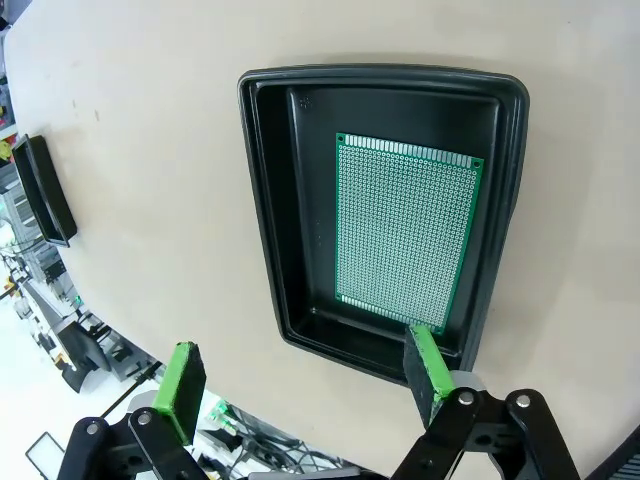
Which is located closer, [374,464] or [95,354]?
[374,464]

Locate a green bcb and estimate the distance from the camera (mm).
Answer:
(403,231), 203 mm

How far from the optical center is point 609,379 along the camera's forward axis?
6.79 inches

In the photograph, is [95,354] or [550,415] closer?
[550,415]

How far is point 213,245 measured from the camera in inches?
11.84

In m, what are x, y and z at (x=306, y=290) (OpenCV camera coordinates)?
(-0.011, 0.030, 0.261)

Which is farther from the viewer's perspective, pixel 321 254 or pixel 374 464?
pixel 374 464

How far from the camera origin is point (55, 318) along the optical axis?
6.002ft

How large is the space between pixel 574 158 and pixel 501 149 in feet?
0.125

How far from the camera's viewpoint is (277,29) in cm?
17.6

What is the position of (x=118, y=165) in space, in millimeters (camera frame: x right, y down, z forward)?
(-206, -85, 320)

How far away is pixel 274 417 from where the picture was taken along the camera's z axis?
16.63 inches

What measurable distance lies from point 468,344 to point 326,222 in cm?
11.2

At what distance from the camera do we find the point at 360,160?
0.193m

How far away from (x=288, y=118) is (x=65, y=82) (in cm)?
31.7

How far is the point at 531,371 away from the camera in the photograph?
0.203 meters

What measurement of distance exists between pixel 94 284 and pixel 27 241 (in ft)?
5.485

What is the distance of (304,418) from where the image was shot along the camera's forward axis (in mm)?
383
